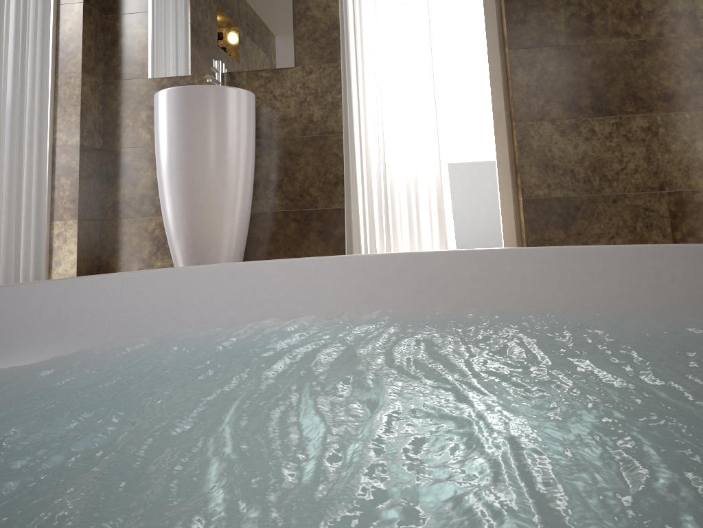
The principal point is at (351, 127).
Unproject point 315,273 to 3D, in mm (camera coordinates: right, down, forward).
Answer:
(-85, 345, 1397)

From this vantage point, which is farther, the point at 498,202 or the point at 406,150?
the point at 498,202

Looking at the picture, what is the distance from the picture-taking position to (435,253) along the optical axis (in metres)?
1.45

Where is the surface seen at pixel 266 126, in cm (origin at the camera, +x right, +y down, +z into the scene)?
(-43, -1, 295)

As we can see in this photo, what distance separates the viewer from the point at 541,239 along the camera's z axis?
2.71 metres

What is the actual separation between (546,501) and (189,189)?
2.24m

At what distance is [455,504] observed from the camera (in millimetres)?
447

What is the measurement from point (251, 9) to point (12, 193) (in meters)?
1.39

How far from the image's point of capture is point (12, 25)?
2.37m

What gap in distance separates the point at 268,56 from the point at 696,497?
2717mm

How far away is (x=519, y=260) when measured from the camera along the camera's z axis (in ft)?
4.59

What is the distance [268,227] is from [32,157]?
107cm

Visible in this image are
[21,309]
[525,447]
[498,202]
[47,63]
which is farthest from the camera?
[498,202]

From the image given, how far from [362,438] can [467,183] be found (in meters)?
4.87

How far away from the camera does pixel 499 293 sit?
1.36m

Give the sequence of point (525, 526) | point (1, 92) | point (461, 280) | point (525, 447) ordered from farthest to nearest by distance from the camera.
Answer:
point (1, 92) → point (461, 280) → point (525, 447) → point (525, 526)

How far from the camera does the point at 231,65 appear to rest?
9.89ft

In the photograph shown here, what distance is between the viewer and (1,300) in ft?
3.31

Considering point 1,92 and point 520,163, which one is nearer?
point 1,92

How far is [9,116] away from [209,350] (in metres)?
1.76

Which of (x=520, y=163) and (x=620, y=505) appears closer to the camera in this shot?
(x=620, y=505)

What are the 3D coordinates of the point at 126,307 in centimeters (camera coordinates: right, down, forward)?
(-44, 35, 116)

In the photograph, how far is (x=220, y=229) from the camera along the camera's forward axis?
99.9 inches
